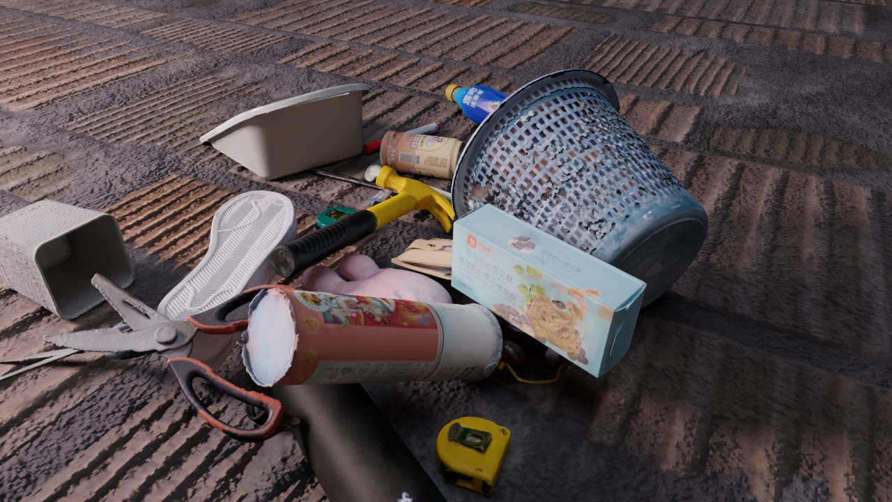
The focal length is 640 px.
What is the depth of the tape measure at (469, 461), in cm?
50.6
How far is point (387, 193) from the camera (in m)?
0.871
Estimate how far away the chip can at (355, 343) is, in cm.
51.1
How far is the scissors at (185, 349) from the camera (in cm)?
50.4
